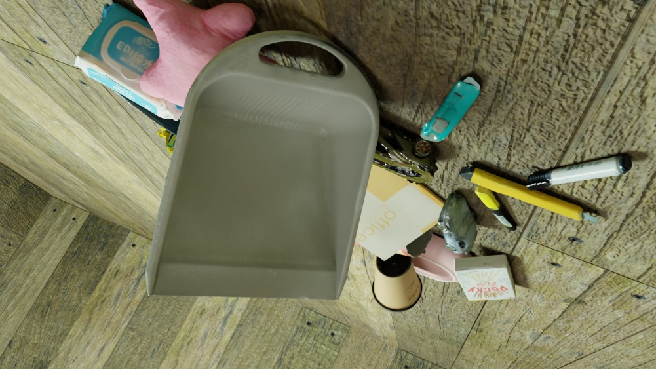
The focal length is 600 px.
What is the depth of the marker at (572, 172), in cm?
61.0
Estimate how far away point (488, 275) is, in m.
1.010
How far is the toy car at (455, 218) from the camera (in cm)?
84.1
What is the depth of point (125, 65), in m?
0.705
